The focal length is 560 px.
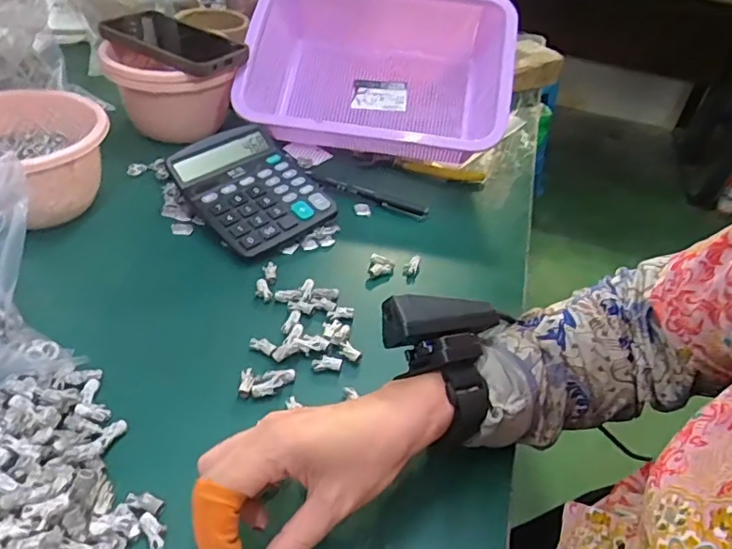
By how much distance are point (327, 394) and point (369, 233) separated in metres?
0.211

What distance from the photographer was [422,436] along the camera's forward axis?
31.3 cm

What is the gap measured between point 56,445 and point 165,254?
0.215 metres

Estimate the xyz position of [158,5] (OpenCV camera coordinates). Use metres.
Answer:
(-0.320, -0.416, 0.870)

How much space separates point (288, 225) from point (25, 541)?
0.335 m

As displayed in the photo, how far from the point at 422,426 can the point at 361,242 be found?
11.10 inches

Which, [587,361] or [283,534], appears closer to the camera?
[283,534]

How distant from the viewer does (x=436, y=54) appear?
75.5 centimetres

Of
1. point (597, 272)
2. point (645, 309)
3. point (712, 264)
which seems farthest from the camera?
point (597, 272)

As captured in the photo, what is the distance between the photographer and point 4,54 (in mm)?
575

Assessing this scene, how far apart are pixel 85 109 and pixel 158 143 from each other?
0.371 ft

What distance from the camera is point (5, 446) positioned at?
0.326m

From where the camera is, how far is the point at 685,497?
0.257m

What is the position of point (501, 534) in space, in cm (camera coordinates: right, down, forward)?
(8.2, 15.7, 34.1)

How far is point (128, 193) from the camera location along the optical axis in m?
0.603

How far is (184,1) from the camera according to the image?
87.2 cm

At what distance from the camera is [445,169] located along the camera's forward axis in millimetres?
674

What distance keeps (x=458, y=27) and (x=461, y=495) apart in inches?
23.28

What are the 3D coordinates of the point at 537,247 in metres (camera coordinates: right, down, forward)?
(0.595, -0.093, 1.952)

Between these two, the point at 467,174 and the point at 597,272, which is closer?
the point at 467,174

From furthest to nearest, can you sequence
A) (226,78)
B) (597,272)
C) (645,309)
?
(597,272), (226,78), (645,309)

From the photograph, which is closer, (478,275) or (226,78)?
(478,275)

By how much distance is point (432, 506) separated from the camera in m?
0.353
